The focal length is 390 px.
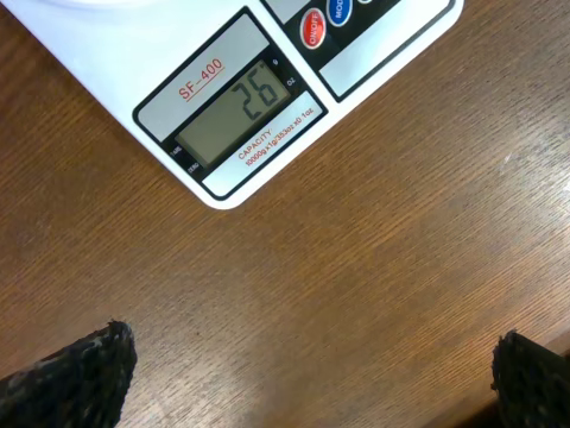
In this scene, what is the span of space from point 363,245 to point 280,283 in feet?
0.170

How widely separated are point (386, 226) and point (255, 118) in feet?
0.302

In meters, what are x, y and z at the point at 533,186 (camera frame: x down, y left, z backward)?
(-0.016, -0.139, -0.202)

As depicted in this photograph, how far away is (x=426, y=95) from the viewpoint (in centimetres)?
18.9

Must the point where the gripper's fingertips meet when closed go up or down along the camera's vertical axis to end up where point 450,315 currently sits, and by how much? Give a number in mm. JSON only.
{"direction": "down", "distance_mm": 28}

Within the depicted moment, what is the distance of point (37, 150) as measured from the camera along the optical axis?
201mm

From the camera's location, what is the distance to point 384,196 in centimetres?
20.5

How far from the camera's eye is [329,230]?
211 mm

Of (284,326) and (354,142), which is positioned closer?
(354,142)

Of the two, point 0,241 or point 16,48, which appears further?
point 0,241

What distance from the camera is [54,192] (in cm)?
20.7

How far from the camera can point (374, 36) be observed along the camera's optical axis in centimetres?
16.6

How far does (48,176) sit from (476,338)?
0.260 meters

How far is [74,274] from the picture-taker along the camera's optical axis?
0.724 ft

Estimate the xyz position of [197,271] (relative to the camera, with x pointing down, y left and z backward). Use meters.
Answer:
(0.032, 0.048, -0.220)

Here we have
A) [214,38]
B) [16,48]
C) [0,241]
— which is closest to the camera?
[214,38]

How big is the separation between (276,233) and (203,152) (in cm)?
5.9

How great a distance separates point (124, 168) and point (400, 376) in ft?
0.671

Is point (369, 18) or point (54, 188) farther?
point (54, 188)

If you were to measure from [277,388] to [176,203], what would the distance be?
131 millimetres

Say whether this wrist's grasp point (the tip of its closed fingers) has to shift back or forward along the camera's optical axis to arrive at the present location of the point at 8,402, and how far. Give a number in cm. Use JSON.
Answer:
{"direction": "back", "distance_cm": 2.9}

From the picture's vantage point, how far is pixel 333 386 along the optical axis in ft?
0.799

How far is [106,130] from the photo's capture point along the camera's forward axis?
0.197 m

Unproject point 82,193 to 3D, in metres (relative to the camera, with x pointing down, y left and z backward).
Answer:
(-0.011, 0.103, -0.207)

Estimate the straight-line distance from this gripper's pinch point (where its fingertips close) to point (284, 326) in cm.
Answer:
13.9

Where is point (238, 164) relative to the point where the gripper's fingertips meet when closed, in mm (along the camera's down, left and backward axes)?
(-57, 30, -89)

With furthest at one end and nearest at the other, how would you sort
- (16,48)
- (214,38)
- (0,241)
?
(0,241)
(16,48)
(214,38)
